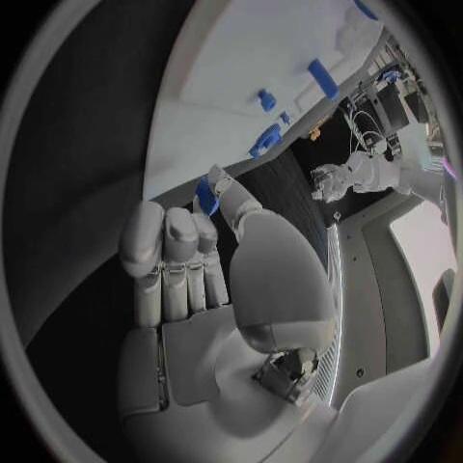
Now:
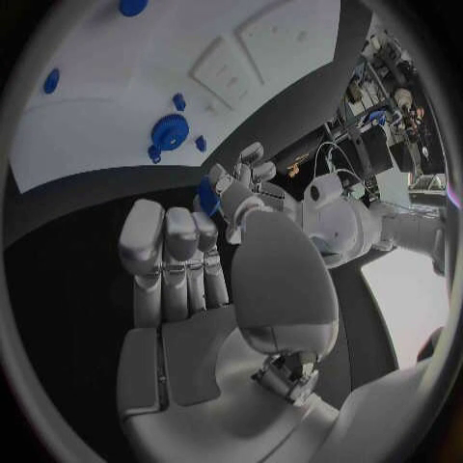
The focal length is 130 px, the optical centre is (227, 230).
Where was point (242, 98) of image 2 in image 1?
[308, 107]
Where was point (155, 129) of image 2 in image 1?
[263, 137]
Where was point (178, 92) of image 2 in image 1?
[283, 112]
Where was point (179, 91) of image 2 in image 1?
[284, 111]
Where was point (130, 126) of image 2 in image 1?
[251, 136]
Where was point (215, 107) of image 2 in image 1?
[293, 115]
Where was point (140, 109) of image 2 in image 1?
[262, 124]
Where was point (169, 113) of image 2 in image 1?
[272, 125]
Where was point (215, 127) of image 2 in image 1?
[286, 126]
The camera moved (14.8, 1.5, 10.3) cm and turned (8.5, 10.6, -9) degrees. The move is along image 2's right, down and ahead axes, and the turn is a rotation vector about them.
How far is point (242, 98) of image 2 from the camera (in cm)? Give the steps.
In image 1: (308, 107)
Lens distortion: too large to triangulate
Estimated depth ≈ 17.8 cm
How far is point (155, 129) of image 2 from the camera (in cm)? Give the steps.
In image 1: (263, 137)
Lens distortion: too large to triangulate
Estimated depth ≈ 14.8 cm
